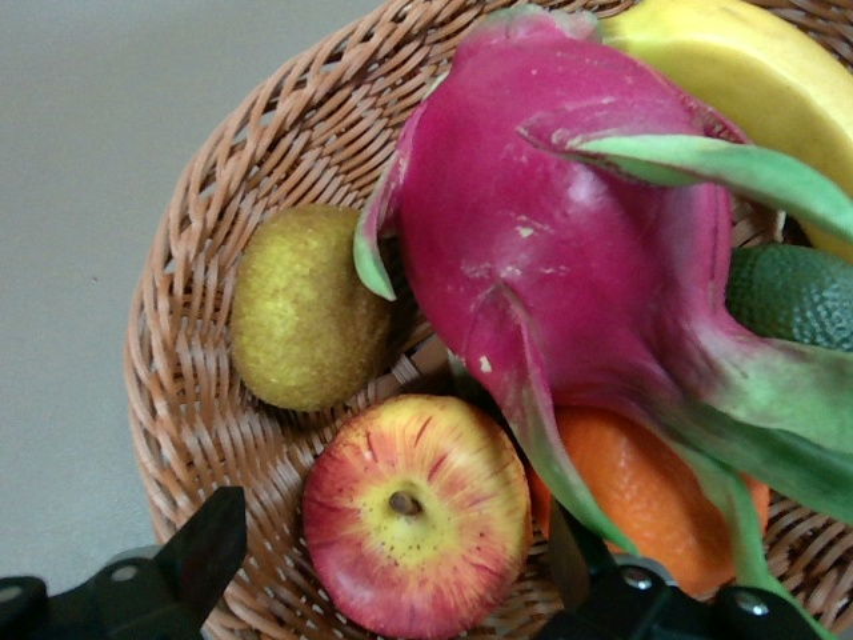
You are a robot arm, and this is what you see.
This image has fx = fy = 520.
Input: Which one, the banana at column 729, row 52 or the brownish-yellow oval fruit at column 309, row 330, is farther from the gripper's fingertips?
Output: The banana
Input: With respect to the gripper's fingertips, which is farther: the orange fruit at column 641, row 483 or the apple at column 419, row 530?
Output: The orange fruit
